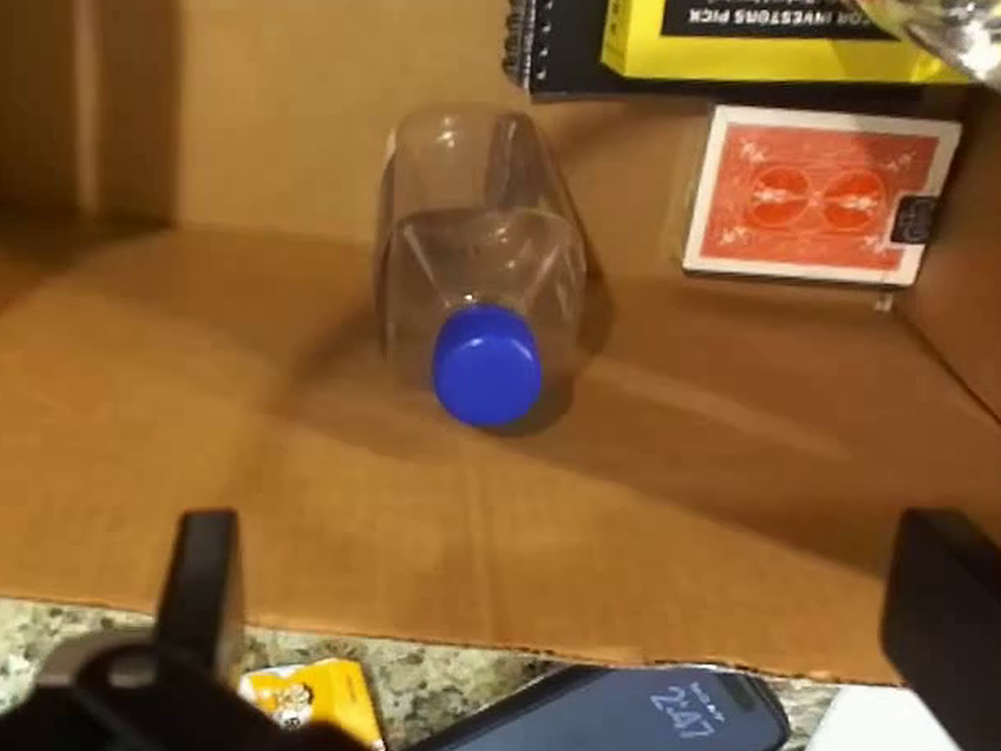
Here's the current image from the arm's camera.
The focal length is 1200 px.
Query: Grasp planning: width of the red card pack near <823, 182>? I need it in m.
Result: About 0.087 m
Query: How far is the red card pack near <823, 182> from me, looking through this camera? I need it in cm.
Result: About 44.6 cm
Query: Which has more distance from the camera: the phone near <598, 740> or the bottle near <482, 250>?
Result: The phone
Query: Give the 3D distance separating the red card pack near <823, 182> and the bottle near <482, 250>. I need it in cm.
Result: About 16.6 cm
